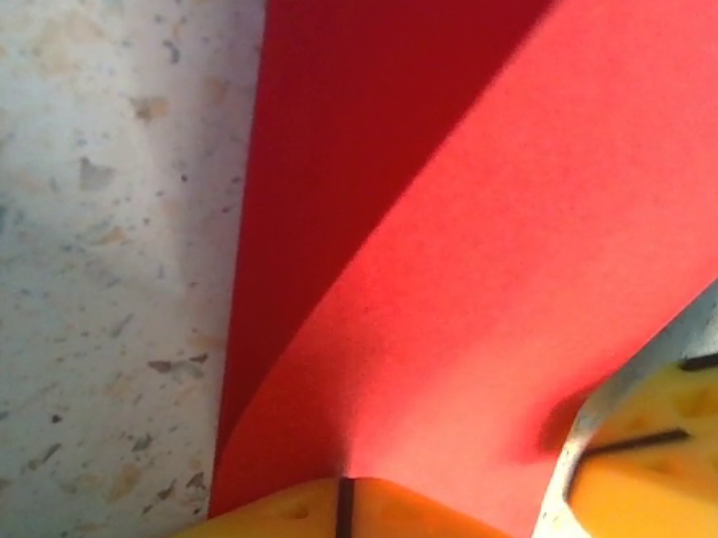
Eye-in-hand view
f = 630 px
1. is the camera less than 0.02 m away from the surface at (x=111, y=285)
Nope
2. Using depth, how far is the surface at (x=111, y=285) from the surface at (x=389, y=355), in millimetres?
36 mm
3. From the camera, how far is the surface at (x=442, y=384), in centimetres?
9.1 cm
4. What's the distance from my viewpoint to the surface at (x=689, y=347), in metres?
0.198 m
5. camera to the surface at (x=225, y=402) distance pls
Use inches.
2.8 in
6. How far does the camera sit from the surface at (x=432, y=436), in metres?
0.098 m
